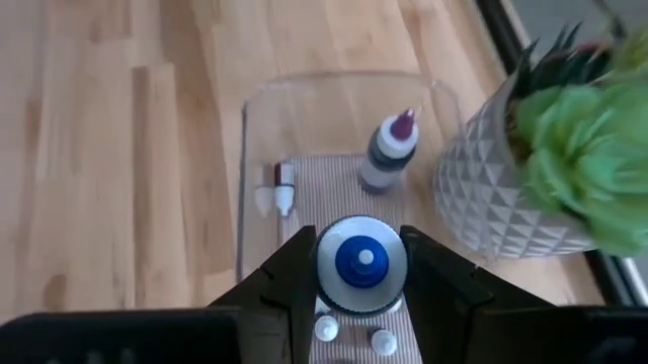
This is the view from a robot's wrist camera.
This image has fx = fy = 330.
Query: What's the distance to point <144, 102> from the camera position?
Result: roughly 336 mm
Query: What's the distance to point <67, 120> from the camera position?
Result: roughly 325 mm
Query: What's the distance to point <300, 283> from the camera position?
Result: roughly 70 mm
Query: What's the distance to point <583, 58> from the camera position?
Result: roughly 185 mm
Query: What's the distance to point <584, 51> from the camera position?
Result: roughly 186 mm
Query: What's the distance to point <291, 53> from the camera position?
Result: roughly 364 mm
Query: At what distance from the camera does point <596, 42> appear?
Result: roughly 187 mm
